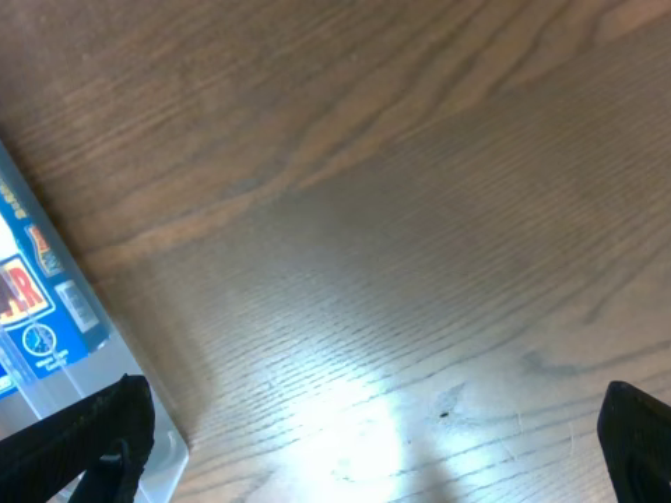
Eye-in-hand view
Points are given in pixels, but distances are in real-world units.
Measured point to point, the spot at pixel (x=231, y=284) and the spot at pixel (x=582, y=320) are 257 mm apart.
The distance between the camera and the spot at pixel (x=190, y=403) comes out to 346 mm.
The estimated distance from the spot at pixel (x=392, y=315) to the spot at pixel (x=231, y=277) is 117 mm.
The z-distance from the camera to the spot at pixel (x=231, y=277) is 326 mm.
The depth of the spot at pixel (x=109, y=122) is 308 mm.
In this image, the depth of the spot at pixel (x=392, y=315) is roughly 326 mm.
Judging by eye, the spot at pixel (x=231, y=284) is 327 mm from the camera.
